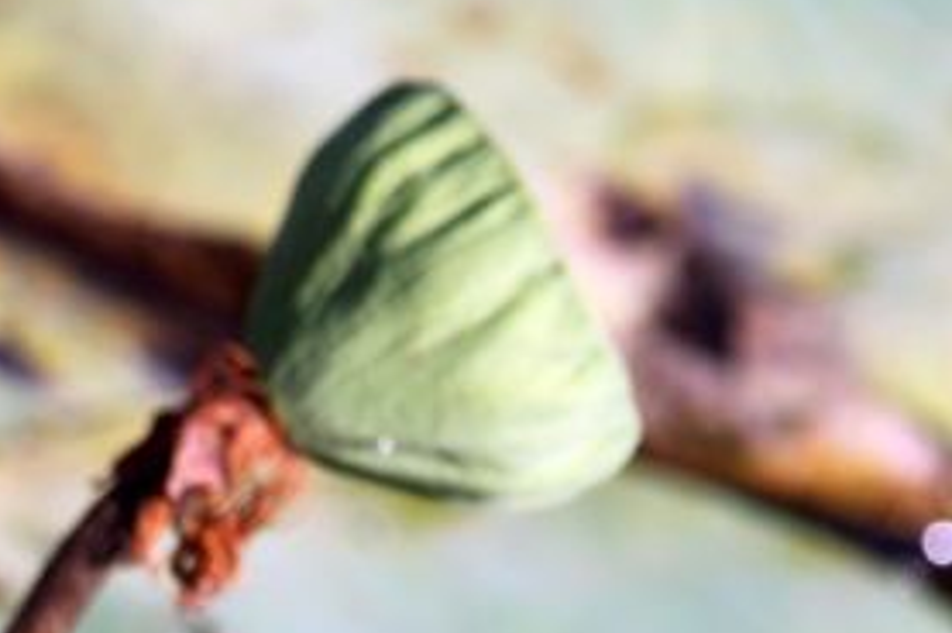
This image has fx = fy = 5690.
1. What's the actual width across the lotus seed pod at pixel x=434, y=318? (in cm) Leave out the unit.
9.0
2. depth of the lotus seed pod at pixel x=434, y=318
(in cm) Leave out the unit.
119.7
